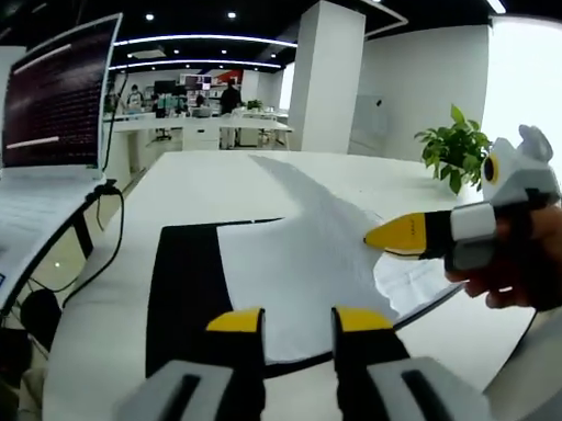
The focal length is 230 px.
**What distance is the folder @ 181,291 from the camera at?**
Approximately 28.2cm.

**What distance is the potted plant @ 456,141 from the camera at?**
Approximately 73.8cm.

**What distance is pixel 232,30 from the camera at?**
Approximately 384.1cm.

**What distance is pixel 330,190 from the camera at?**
Approximately 68.9cm.

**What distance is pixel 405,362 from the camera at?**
Approximately 5.7cm.

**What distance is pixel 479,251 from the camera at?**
Approximately 11.4cm.

